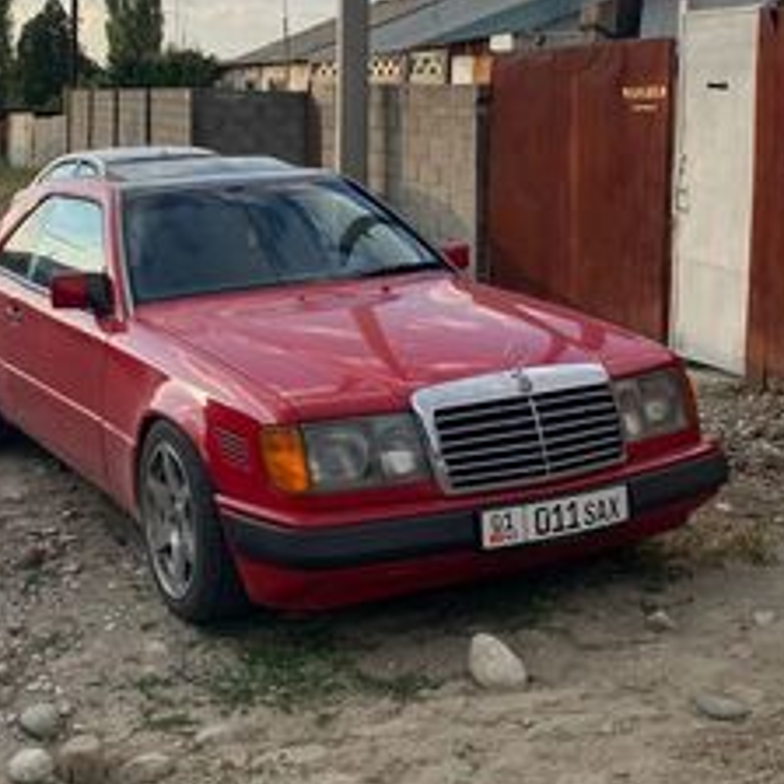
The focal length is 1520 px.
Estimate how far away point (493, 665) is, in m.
4.16
